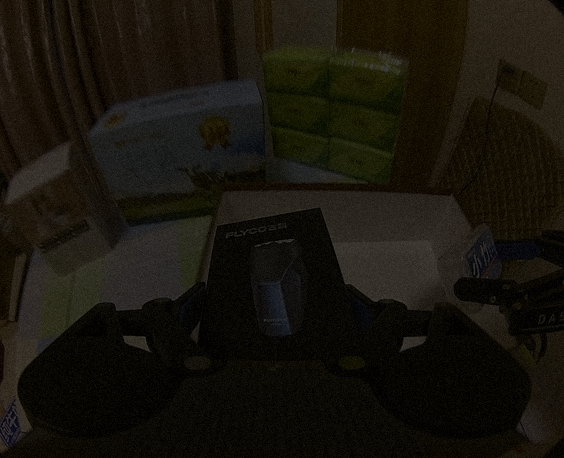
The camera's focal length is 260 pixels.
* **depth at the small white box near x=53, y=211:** 0.295 meters.
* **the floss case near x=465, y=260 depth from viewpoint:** 0.162 meters.
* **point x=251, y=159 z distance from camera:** 0.399 meters.
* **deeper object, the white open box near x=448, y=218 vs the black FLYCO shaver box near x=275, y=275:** The white open box.
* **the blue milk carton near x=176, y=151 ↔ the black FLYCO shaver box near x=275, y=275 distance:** 0.308 meters.
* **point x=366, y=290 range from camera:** 0.352 meters.
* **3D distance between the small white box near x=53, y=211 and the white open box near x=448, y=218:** 0.607 meters.
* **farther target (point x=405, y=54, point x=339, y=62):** Point x=405, y=54.
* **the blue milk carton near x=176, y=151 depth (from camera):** 0.364 meters.
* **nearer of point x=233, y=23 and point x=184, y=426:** Point x=184, y=426.
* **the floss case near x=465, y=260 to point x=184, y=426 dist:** 0.204 meters.
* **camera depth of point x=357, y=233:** 0.395 meters.
